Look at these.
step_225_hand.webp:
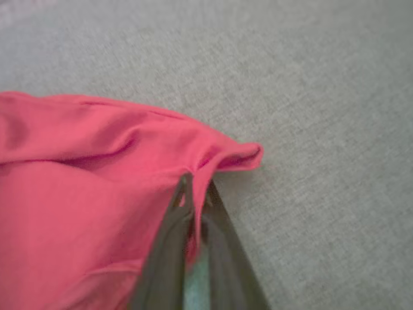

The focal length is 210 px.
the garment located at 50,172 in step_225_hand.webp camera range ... 10.8 cm
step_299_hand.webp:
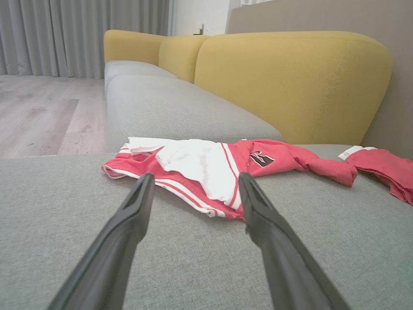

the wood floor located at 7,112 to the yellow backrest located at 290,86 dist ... 188.6 cm
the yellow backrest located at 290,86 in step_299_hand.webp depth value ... 77.2 cm
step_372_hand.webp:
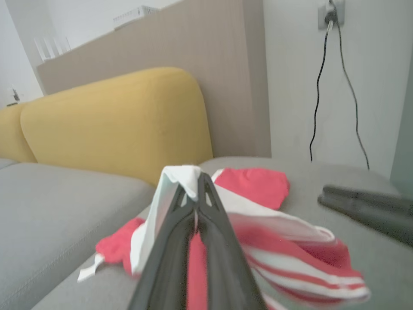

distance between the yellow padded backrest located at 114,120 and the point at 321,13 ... 82.1 cm
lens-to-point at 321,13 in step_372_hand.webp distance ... 75.8 cm
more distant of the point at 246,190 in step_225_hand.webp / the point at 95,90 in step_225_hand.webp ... the point at 95,90 in step_225_hand.webp
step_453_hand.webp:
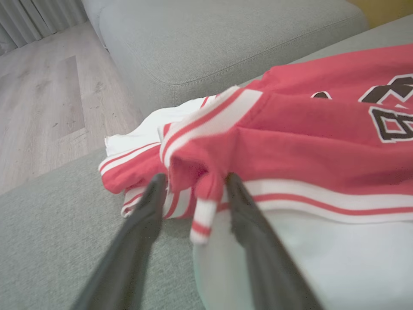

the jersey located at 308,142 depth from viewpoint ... 11.8 cm
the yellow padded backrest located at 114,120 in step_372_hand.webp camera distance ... 72.9 cm
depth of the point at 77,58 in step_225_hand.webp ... 14.7 cm
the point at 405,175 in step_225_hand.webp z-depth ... 11.8 cm
